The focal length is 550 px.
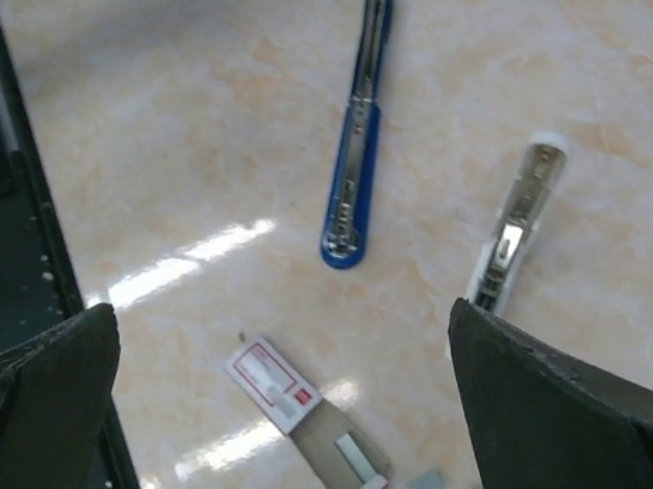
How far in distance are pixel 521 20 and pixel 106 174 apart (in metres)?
0.41

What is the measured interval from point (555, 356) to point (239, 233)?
1.242 ft

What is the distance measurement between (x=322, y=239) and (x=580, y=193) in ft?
0.69

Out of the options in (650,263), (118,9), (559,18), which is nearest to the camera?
(650,263)

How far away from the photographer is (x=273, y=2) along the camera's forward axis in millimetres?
560

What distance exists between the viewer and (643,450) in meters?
0.07

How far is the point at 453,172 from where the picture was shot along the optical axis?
0.47 m

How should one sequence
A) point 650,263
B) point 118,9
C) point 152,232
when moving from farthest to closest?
point 118,9 → point 152,232 → point 650,263

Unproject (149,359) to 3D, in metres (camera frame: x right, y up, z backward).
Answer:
(-0.141, -0.092, -0.434)

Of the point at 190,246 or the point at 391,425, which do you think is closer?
the point at 391,425

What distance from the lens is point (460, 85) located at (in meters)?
0.50

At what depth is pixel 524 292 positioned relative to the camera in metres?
0.43

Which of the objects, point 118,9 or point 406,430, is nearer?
point 406,430

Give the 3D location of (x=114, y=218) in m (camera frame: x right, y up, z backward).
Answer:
(-0.190, 0.023, -0.484)

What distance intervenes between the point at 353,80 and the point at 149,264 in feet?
0.78

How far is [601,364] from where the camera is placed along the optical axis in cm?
40.2

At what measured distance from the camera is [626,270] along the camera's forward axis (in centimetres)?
42.5

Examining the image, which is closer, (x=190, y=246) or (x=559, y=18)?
(x=190, y=246)

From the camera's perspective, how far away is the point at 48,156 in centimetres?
51.7

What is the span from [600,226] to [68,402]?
1.398ft

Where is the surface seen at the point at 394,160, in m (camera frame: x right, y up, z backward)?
(0.058, 0.072, -0.479)

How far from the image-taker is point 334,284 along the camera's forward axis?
443 mm

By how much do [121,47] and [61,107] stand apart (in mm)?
89
